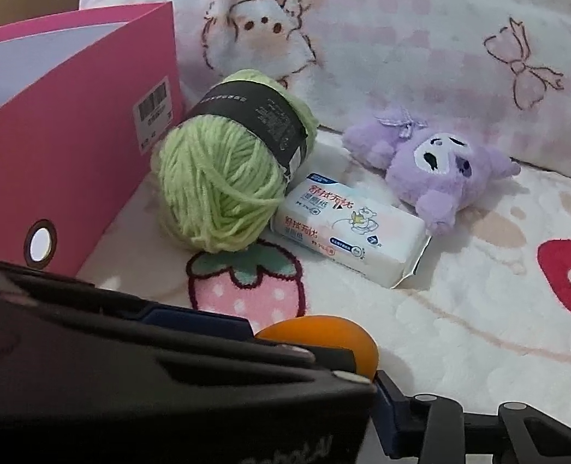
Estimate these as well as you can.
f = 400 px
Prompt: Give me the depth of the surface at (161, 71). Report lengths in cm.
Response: Roughly 25.7 centimeters.

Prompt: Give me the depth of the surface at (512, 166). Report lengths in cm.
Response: Roughly 25.2 centimeters.

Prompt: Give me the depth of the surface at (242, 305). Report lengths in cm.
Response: Roughly 19.6 centimeters.

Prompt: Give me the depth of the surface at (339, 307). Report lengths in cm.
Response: Roughly 19.5 centimeters.

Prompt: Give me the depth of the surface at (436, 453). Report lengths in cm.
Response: Roughly 6.6 centimeters.

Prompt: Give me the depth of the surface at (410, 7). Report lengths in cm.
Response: Roughly 27.0 centimeters.

